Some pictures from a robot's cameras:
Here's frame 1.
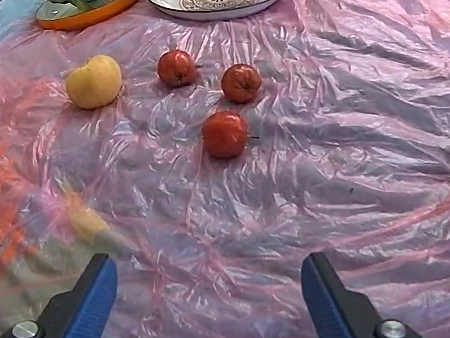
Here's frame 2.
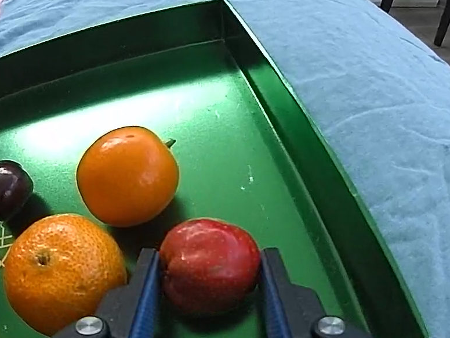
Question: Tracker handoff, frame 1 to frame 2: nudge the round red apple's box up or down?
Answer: down

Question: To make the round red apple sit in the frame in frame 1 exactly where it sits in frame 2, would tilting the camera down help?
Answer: no

